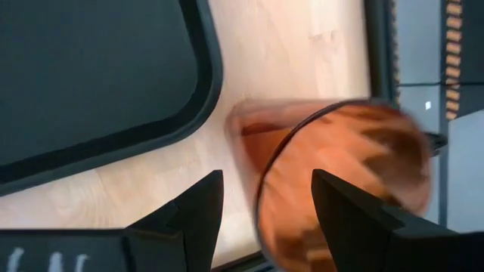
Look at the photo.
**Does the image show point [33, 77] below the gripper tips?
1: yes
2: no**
2

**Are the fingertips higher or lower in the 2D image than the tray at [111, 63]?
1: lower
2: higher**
1

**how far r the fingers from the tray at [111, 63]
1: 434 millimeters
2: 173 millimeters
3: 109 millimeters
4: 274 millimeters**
2

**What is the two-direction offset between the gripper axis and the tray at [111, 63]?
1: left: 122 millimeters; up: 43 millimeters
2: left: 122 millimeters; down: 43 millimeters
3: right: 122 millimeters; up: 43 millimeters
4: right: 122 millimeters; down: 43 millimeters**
1

